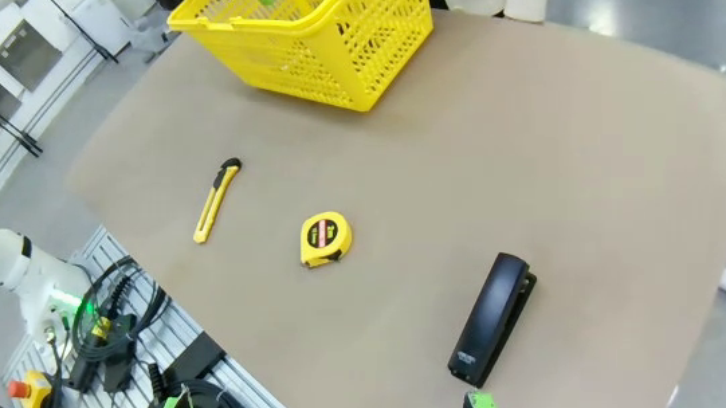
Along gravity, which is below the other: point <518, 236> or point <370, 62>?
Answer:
point <518, 236>
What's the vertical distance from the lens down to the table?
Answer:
approx. 434 mm
